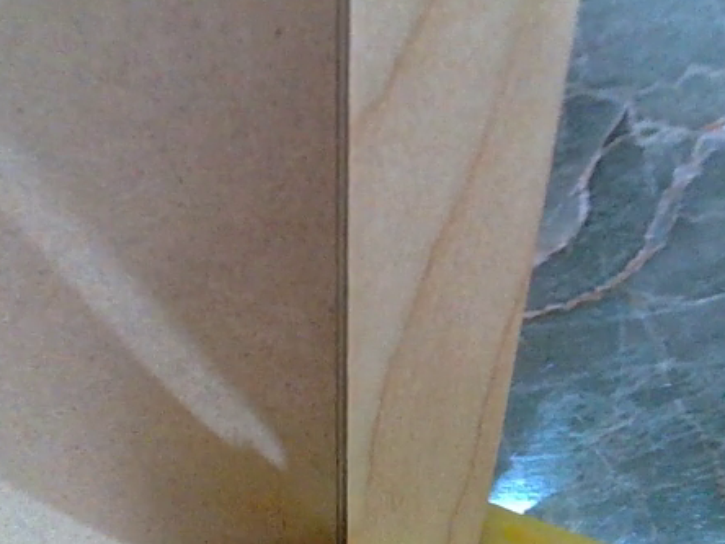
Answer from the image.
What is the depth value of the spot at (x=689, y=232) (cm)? About 6.4 cm
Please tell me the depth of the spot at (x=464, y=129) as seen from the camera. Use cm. About 4.9 cm
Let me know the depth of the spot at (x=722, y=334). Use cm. About 7.0 cm
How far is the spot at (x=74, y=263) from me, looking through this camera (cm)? About 6.1 cm
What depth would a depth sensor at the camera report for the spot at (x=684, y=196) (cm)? About 6.2 cm
